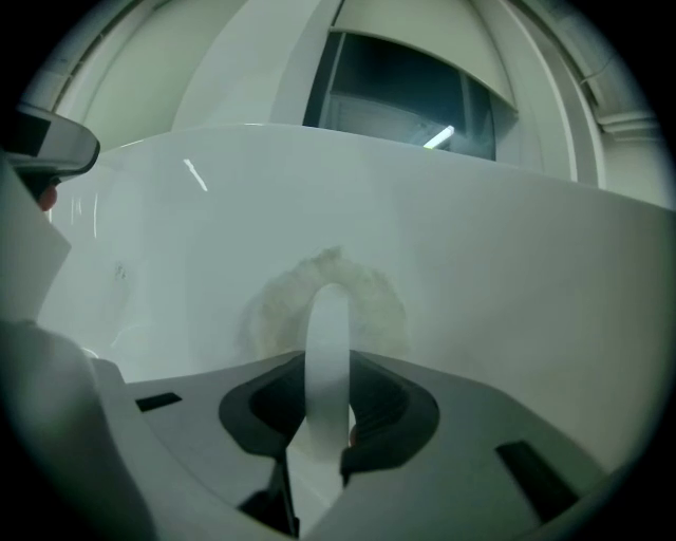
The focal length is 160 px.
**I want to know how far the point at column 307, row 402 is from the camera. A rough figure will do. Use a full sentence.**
The distance from the camera to the point at column 307, row 402 is 9 cm.

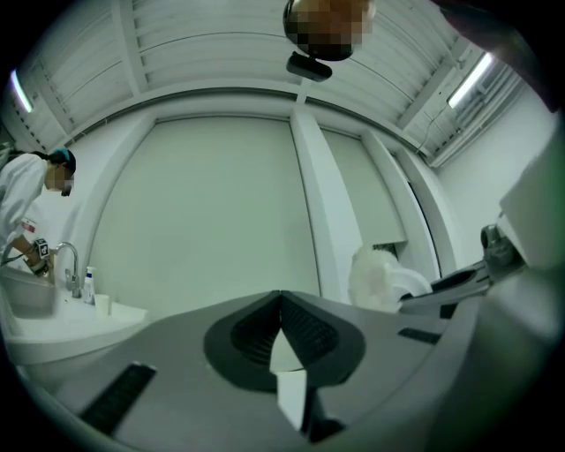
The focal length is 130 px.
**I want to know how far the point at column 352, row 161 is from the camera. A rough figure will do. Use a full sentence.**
The distance from the camera to the point at column 352, row 161 is 120 cm.

